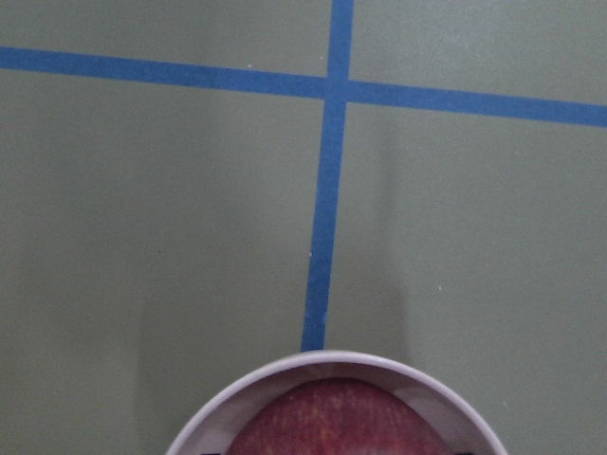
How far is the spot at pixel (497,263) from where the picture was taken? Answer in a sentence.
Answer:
The distance between the lens and the spot at pixel (497,263) is 19.3cm.
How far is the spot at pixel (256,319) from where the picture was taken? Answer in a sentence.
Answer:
The distance between the lens and the spot at pixel (256,319) is 19.0cm.
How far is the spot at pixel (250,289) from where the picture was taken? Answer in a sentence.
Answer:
The distance between the lens and the spot at pixel (250,289) is 19.1cm.
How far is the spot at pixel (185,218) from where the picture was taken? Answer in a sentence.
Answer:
The distance between the lens and the spot at pixel (185,218) is 19.2cm.
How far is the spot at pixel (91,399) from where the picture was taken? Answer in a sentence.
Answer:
The distance between the lens and the spot at pixel (91,399) is 18.8cm.
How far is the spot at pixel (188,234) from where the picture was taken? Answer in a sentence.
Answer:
The distance between the lens and the spot at pixel (188,234) is 19.2cm.
